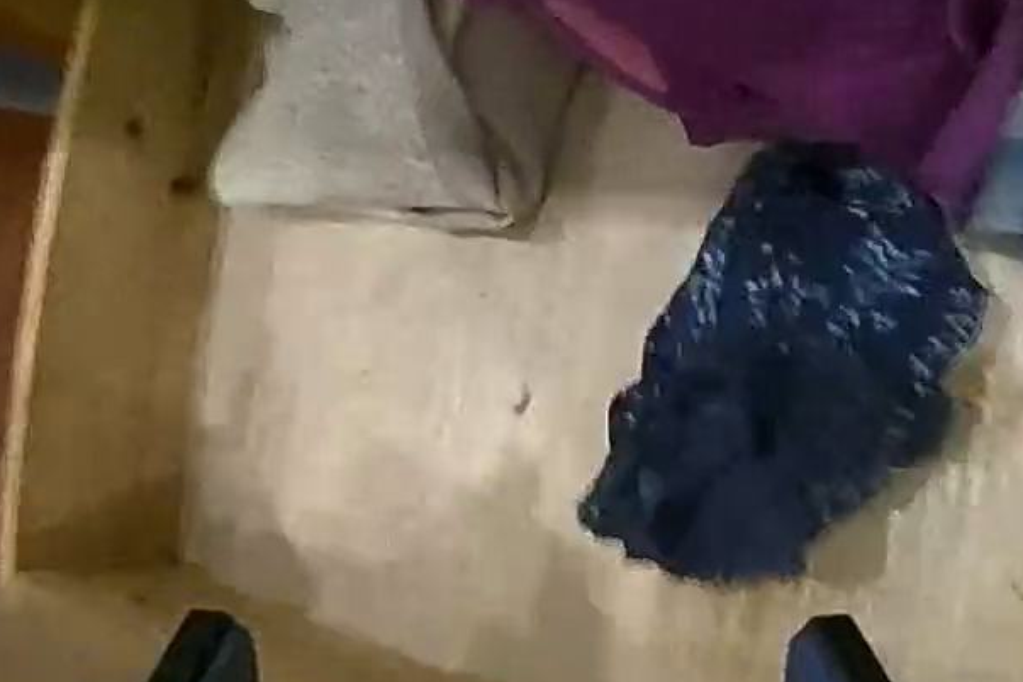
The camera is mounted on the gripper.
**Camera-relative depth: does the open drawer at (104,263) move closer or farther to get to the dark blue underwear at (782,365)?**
Closer.

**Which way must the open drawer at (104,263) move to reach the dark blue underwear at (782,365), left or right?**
Right.

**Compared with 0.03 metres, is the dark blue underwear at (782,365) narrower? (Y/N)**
N.

